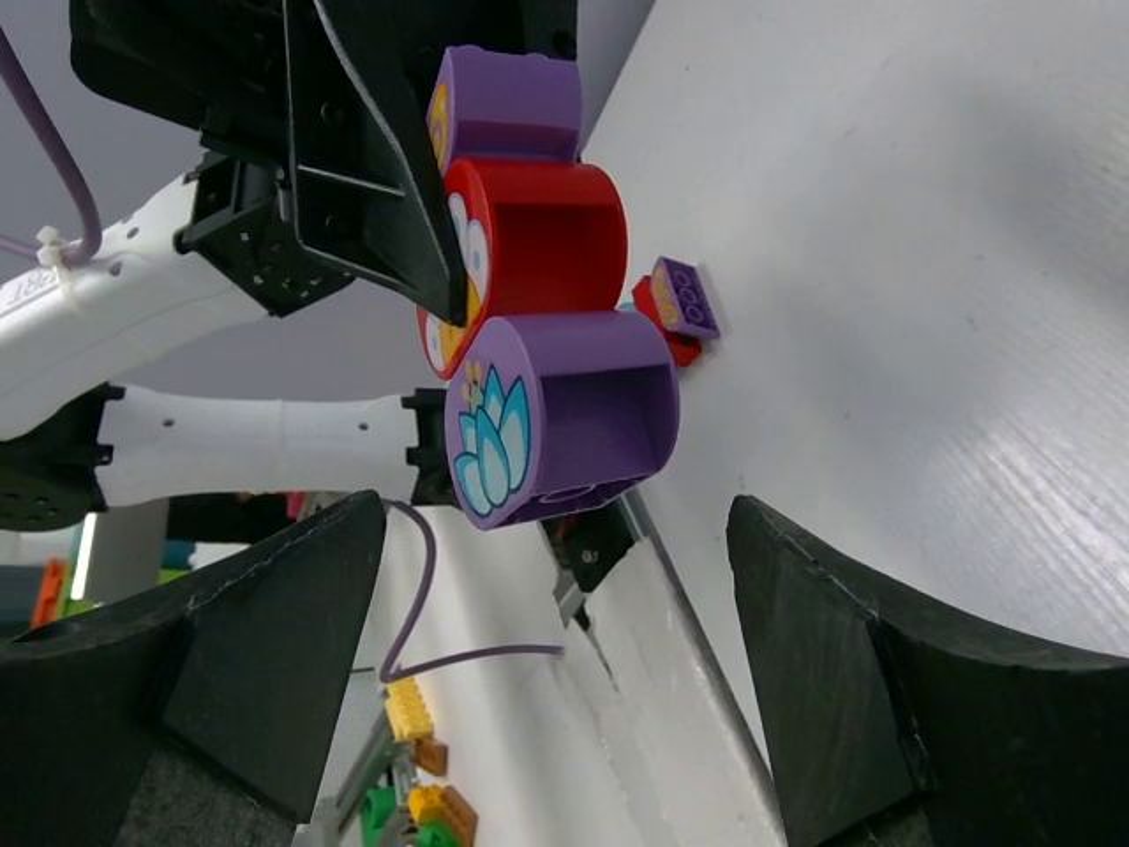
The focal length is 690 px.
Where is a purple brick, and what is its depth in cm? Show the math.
Location: (500, 104)
Edges: (429, 109), (581, 109)
Size in the image = 581 − 429 = 152 px
Actual size ≈ 3.5 cm
Distance from the camera = focal length × actual size / size in the image = 690 × 3.5 / 152 = 15.9 cm
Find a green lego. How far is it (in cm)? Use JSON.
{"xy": [378, 807], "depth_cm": 84.5}
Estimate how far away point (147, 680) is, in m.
0.069
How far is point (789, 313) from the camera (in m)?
0.415
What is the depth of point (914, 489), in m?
0.331
